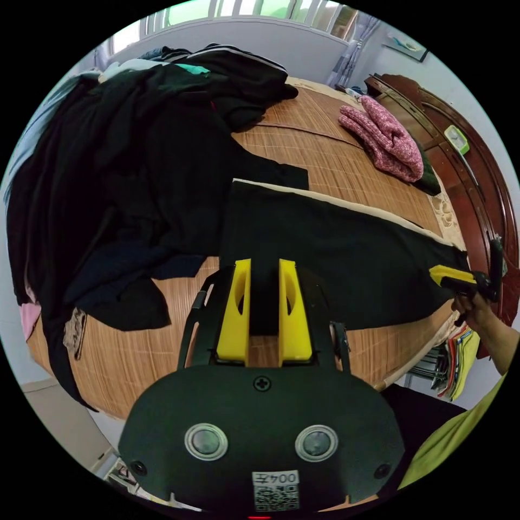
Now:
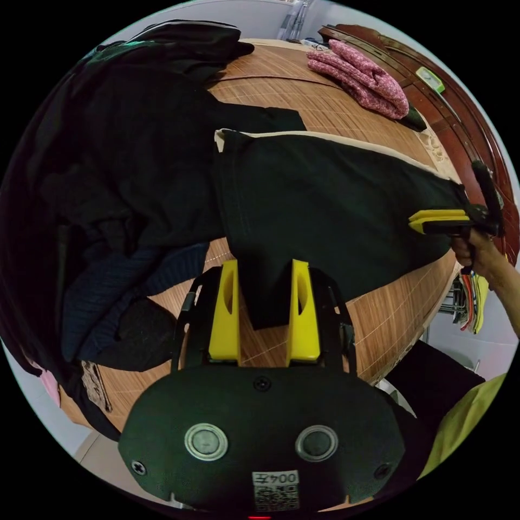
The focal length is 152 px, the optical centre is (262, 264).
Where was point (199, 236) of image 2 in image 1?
[200, 250]
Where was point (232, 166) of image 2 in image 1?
[240, 206]
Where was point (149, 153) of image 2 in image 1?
[183, 183]
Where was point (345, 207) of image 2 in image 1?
[318, 258]
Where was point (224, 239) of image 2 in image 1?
[217, 257]
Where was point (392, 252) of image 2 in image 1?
[357, 305]
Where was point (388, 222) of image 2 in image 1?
[360, 278]
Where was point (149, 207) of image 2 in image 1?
[174, 220]
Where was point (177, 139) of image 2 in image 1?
[206, 177]
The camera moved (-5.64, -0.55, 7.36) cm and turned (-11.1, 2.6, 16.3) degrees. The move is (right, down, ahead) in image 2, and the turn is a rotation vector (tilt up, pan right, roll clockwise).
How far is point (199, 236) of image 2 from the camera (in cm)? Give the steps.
Same point in image 1: (200, 250)
Lens distortion: small
Corrected for the turn = (200, 250) rotated by (11.1, -2.6, -16.3) degrees = (184, 239)
Disparity in x = 184 - 199 = -15 px
Pixels from centre = 184 - 262 = -78 px
Depth = (focal length * move right - pixels from centre * move ahead) / disparity = (152 * (-5.64) - (-78) * 7.36) / (-15) = (-857.28 - (-574.08)) / (-15) = -283.2 / (-15) = 18.9 cm
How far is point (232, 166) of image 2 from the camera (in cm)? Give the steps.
Same point in image 1: (240, 206)
Lens distortion: too large to triangulate
Estimated depth ~ 21.2 cm
